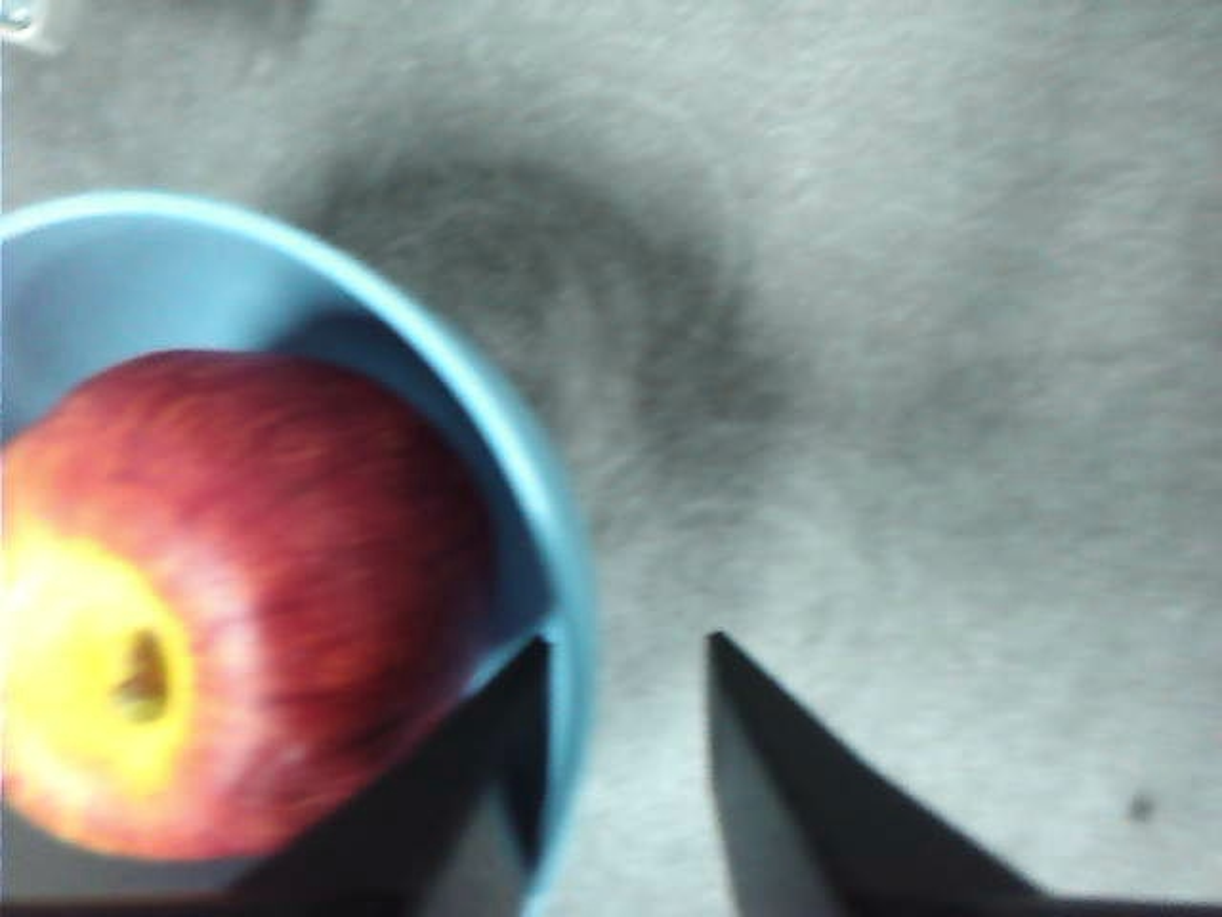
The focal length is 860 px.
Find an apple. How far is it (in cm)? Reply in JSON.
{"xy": [249, 543], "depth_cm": 10.1}
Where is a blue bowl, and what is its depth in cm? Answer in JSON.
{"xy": [117, 276], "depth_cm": 12.0}
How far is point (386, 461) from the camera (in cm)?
11.8
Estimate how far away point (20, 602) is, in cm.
10.6
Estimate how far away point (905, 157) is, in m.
0.138
